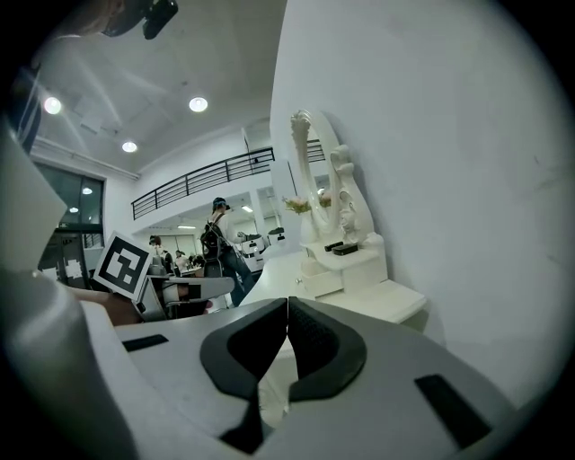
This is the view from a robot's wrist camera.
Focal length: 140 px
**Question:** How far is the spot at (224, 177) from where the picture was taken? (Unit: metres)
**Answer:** 3.856

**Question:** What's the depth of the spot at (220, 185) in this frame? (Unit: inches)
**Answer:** 150.6

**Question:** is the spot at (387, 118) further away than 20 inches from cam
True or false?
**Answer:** false

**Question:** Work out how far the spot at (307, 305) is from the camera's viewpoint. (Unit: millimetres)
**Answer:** 90

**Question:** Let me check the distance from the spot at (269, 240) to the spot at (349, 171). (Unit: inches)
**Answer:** 114.7

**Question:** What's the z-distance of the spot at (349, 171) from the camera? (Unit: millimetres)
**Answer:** 386

